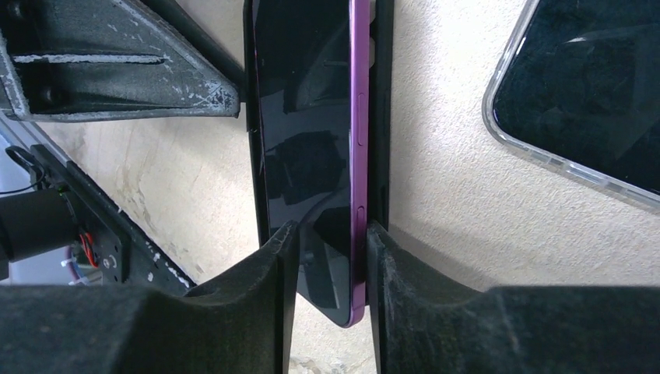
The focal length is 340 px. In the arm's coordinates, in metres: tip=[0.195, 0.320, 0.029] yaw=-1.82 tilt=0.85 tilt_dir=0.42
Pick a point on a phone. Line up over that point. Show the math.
Phone: at (306, 35)
Going straight down, the gripper lands at: (332, 227)
Offset right in the image ≈ -0.016 m
Offset up in the image ≈ 0.080 m
Image right, in the arm's axes = (cos(yaw), sin(yaw)) = (cos(-1.82), sin(-1.82)) = (-0.247, -0.969)
Image up, in the arm's axes = (-sin(yaw), cos(yaw)) = (0.969, -0.247)
Move = offset right × image right + offset up × image up = -0.016 × (-0.247, -0.969) + 0.080 × (0.969, -0.247) = (0.081, -0.004) m
New position = tip + move = (0.195, 0.320) + (0.081, -0.004) = (0.276, 0.316) m
Length of the move = √(0.081² + (-0.004)²) = 0.081 m
Lined up before moving (within 0.02 m)? 0.081 ≥ 0.02, so no
